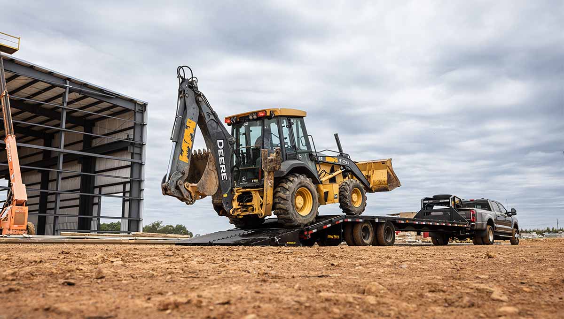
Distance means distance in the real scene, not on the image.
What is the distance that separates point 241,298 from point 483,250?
9953 millimetres

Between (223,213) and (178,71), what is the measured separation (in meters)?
3.88

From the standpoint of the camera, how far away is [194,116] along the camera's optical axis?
11.4m

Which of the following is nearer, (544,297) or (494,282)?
(544,297)

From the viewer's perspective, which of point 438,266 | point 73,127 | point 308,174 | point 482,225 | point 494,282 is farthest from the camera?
point 73,127

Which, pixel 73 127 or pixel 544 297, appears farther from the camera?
pixel 73 127

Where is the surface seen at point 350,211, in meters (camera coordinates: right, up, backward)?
(2.02, -1.52, -13.23)

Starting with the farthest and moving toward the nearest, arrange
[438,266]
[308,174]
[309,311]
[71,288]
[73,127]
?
[73,127], [308,174], [438,266], [71,288], [309,311]

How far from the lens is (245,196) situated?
11.6 metres

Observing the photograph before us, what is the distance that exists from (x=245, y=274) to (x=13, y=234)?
14226mm

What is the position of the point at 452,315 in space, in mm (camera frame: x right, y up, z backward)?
(1249, -1146, -3303)

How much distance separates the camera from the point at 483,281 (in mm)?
5035

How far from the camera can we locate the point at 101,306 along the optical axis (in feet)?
10.6

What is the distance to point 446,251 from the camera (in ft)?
36.6

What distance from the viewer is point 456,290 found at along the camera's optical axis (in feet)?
14.3

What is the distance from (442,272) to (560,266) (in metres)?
2.83

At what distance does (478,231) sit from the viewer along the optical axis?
1708 centimetres

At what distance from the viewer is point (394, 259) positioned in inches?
304

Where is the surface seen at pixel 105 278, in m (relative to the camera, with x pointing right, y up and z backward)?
(-1.85, -1.25, -4.75)

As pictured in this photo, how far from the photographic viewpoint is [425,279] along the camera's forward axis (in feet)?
16.7

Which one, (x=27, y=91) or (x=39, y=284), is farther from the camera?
(x=27, y=91)

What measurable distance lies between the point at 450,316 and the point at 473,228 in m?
14.7

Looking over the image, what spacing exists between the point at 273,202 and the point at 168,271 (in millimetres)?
6059
